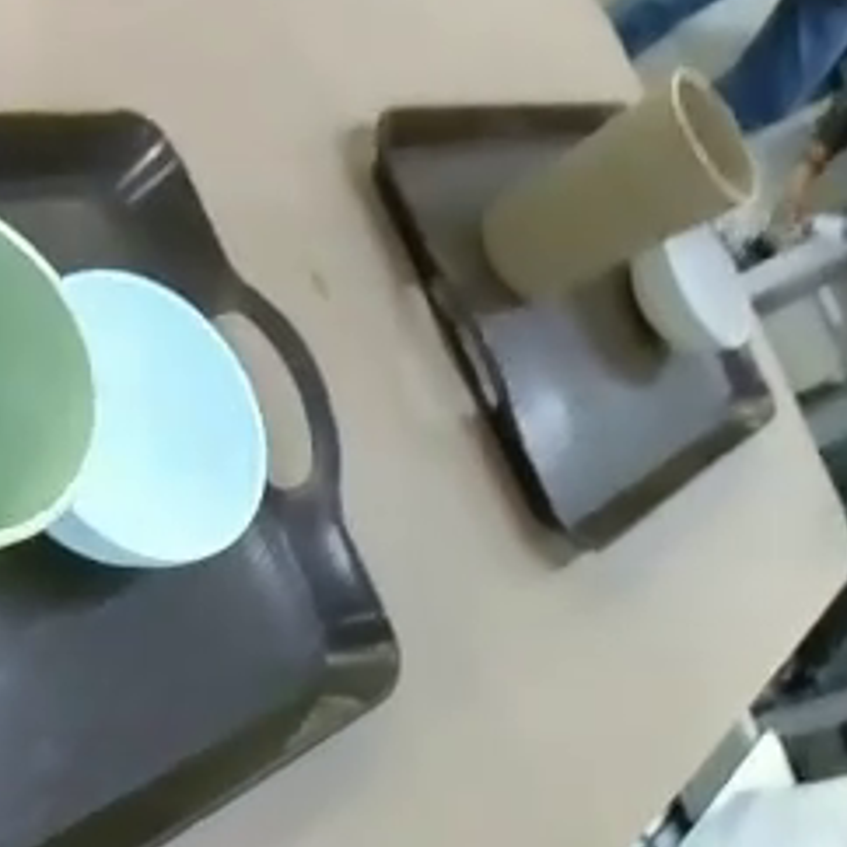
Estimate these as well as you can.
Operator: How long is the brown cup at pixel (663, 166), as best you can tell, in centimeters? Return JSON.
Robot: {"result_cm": 17.4}
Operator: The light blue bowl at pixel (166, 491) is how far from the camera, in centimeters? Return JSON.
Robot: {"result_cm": 44.7}
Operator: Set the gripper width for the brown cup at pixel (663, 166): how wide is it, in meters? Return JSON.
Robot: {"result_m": 0.072}
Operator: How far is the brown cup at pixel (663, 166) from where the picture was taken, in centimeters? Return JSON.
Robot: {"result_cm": 69.4}
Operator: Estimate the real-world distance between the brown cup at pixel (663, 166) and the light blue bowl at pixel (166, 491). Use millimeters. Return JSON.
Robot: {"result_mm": 379}
